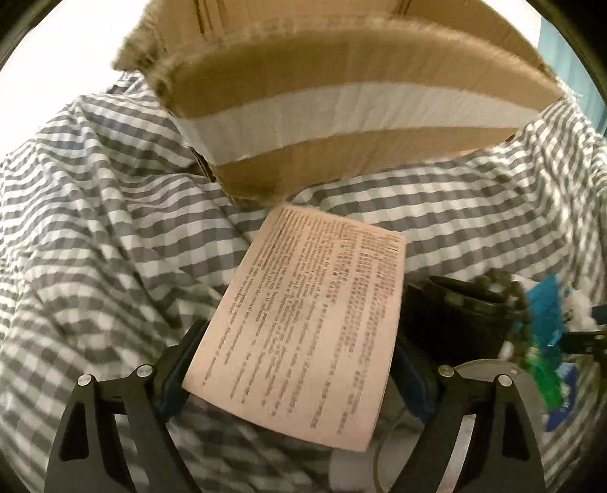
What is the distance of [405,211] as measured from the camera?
14.1 cm

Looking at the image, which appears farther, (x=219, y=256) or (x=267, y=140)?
(x=219, y=256)

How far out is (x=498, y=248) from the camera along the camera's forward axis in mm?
127

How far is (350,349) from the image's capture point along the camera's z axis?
8.0 cm

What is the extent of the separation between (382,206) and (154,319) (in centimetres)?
15.0

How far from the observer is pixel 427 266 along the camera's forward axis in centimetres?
12.5

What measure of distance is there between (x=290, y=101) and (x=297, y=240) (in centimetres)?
6.1

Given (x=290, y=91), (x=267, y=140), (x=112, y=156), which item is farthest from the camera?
(x=112, y=156)

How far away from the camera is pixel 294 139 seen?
3.57 inches

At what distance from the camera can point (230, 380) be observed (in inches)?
2.87

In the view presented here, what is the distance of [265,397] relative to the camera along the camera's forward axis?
70 mm

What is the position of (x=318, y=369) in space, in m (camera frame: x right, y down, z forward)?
(0.006, 0.044, 0.076)

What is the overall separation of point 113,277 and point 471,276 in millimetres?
215

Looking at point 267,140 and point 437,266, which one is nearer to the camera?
point 267,140

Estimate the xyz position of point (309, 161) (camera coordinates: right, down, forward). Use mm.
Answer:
(3, -43, 113)

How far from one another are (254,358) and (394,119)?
0.389ft

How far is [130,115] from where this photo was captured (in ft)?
0.479

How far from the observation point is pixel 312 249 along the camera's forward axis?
0.105 m

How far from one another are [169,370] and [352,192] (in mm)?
142

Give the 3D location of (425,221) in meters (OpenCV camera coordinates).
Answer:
(0.080, -0.017, 0.138)

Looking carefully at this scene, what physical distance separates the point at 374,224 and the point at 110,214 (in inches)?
6.60

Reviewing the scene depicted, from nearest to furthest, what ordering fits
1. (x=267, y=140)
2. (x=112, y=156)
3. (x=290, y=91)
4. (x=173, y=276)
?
(x=290, y=91)
(x=267, y=140)
(x=173, y=276)
(x=112, y=156)

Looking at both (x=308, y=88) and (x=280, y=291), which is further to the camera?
(x=280, y=291)
